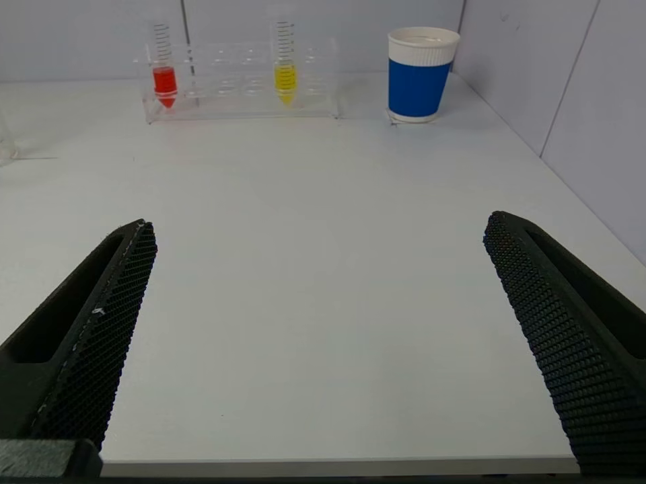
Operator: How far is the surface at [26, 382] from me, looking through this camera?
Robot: 6.7 centimeters
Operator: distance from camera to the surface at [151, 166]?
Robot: 44.2 centimeters
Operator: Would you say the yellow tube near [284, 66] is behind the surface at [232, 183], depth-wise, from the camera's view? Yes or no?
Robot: yes
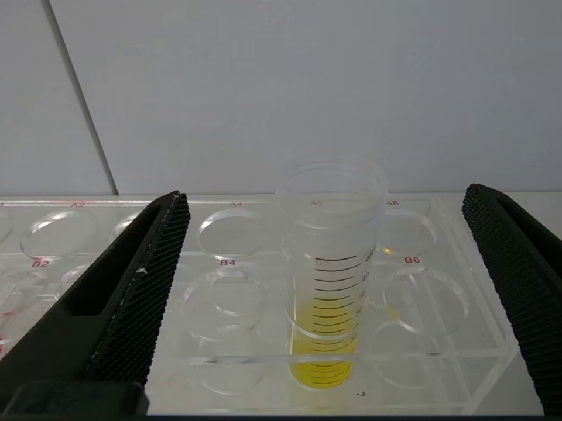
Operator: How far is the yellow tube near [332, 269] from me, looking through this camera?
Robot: 10.9 centimeters
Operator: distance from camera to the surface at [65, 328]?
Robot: 7.6 centimeters
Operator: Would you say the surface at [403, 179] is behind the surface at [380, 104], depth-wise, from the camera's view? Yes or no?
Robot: yes
